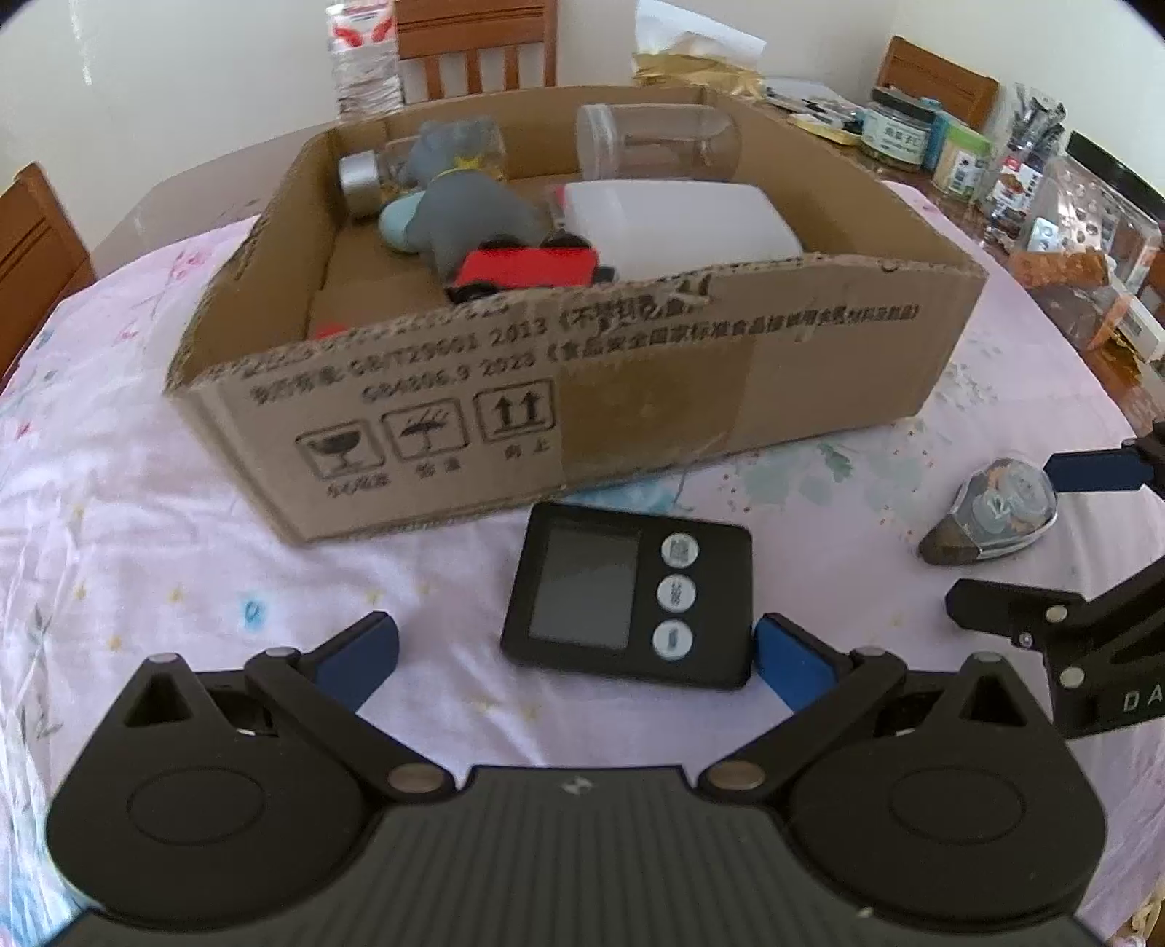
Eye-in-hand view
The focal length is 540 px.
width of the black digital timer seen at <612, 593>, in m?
0.067 meters
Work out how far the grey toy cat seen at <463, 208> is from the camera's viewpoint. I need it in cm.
19.2 centimeters
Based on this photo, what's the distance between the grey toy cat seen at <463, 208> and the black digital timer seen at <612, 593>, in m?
0.157 meters
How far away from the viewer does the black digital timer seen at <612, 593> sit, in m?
0.147 meters
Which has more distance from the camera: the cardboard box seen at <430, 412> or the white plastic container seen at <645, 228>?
the white plastic container
